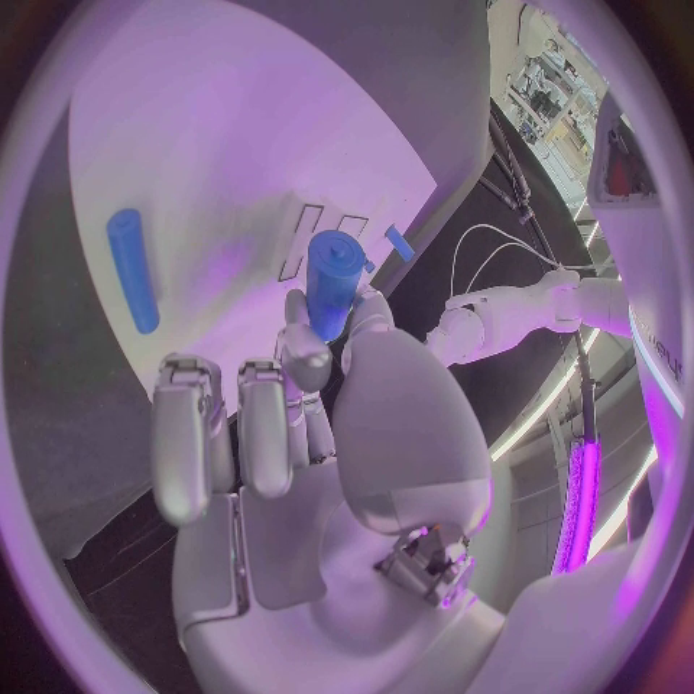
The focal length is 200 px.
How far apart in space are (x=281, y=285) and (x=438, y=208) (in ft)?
1.32

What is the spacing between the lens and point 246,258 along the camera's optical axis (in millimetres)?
116

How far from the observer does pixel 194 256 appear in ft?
0.28

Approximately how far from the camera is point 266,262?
0.13 metres

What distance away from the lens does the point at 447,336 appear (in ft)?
1.06

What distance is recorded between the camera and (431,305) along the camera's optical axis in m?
0.68

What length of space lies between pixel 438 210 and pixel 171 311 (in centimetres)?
50.2

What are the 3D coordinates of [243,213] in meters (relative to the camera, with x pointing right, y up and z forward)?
(-0.053, 0.059, 0.091)

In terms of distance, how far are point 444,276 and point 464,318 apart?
38.6cm

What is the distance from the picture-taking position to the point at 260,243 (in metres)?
0.12

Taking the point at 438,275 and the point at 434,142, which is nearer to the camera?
the point at 434,142

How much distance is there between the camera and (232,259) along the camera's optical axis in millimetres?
107

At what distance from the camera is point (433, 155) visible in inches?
7.22

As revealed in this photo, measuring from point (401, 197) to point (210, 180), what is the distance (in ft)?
0.71

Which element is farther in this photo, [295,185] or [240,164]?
[295,185]

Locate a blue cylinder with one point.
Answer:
[336,279]

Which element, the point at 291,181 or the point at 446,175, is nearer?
the point at 291,181

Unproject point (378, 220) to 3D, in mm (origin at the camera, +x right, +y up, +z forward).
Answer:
(45, 118, 210)
